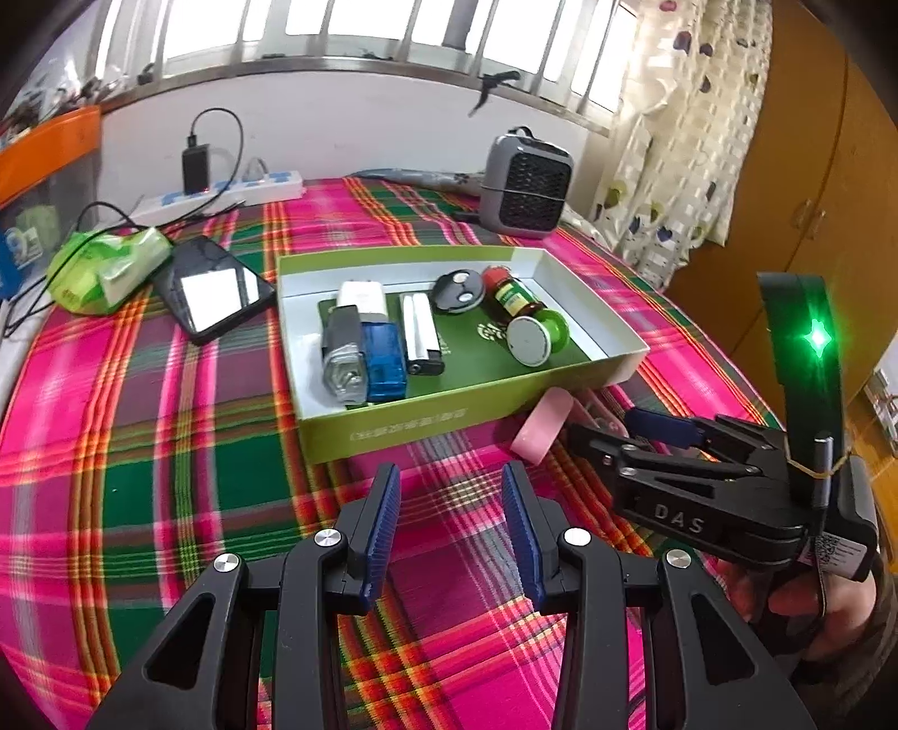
<question>What distance separates the grey heater seen at [528, 173] from the black round fob seen at [456, 292]? (in millimetres)</question>
<answer>220</answer>
<question>From this photo, how wide is the black round fob seen at [456, 292]? (in millimetres)</question>
<answer>41</answer>
<question>What distance separates the black round fob seen at [456, 292] from the camera? (in millimetres)</question>
<answer>248</answer>
<question>What is the depth value of the grey heater seen at [528, 173]? (in millimetres)</question>
<answer>344</answer>
